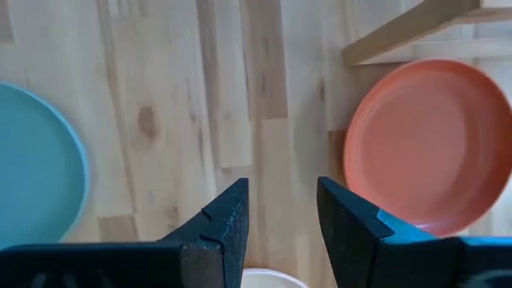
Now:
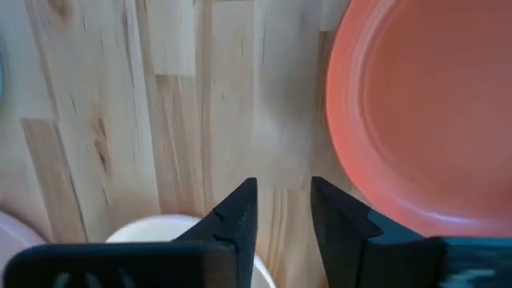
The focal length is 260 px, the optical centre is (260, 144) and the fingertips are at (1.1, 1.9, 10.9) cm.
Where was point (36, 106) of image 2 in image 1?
[115, 205]
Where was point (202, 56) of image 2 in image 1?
[256, 153]
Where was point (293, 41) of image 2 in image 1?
[313, 138]
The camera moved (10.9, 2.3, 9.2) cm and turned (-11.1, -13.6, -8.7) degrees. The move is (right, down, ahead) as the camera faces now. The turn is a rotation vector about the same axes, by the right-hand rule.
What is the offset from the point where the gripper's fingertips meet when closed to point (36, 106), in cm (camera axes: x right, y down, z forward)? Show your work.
Match in image 1: (115, 205)
Lens distortion: small
Without the rotation = (115, 205) rotated by (11.1, 13.6, 8.7) degrees = (186, 135)
Parallax in x = 186 - 36 = 150 px
Pixels from centre = 186 - 260 = -74 px
Depth = (focal length · move right - pixels from centre · move ahead) / parallax = (260 · 10.9 - (-74) · 9.2) / 150 = (2834 - (-680.8)) / 150 = 3514.8 / 150 = 23.4 cm
Right of the camera ≈ -20.5 cm
Down from the camera ≈ -3.4 cm
Offset = (right, down, depth) - fingertips = (-20.5, -3.4, 23.4) - (1.1, 1.9, 10.9) = (-21.6, -5.3, 12.5) cm
Would the fingertips close on that exact spot? no
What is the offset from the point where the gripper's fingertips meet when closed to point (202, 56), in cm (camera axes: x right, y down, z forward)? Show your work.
Match in image 1: (256, 153)
Lens distortion: small
Without the rotation = (256, 153) rotated by (11.1, 13.6, 8.7) degrees = (322, 106)
Parallax in x = 322 - 202 = 120 px
Pixels from centre = 322 - 260 = 62 px
Depth = (focal length · move right - pixels from centre · move ahead) / parallax = (260 · 10.9 - 62 · 9.2) / 120 = (2834 - 570.4) / 120 = 2263.6 / 120 = 18.9 cm
Right of the camera = (x - centre x) · depth / focal length = (202 - 260) · 18.9 / 260 = -4.2 cm
Down from the camera = (y - centre y) · depth / focal length = (56 - 144) · 18.9 / 260 = -6.4 cm
Offset = (right, down, depth) - fingertips = (-4.2, -6.4, 18.9) - (1.1, 1.9, 10.9) = (-5.3, -8.3, 8.0) cm
Would the fingertips close on that exact spot? no
